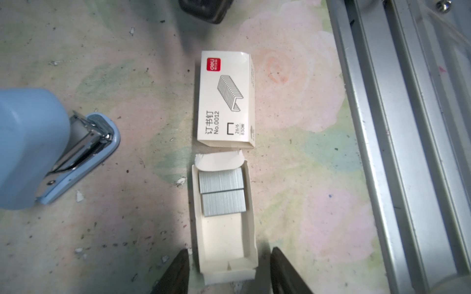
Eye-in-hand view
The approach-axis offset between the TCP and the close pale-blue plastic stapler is 10 millimetres.
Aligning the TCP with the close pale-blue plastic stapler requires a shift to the left.
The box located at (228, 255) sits 99 millimetres from the camera.
